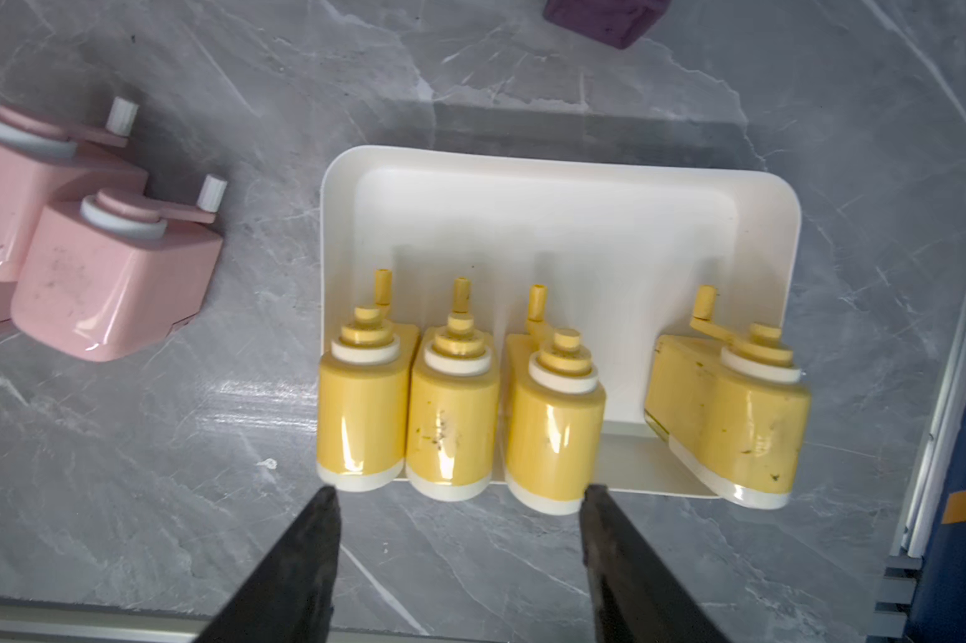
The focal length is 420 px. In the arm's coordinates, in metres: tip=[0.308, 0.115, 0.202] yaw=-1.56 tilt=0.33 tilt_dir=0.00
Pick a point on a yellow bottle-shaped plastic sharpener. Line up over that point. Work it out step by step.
Yellow bottle-shaped plastic sharpener: at (368, 358)
Where the gripper would land: (464, 347)
Offset right in the image ≈ -0.047 m
Offset up in the image ≈ -0.004 m
Image right, in the arm's axes = (cos(yaw), sin(yaw)) = (cos(-1.56), sin(-1.56)) = (0.011, -1.000)
Image up, in the arm's axes = (-sin(yaw), cos(yaw)) = (1.000, 0.011)
Move = offset right * image right + offset up * image up = -0.047 * (0.011, -1.000) + (-0.004) * (1.000, 0.011) = (-0.005, 0.047) m
Goal = tip + move = (0.308, 0.115) + (-0.005, 0.047) = (0.303, 0.162) m
Distance to move = sqrt((-0.005)^2 + 0.047^2) = 0.047 m
Already lined up (within 0.02 m)? 0.047 >= 0.02, so no
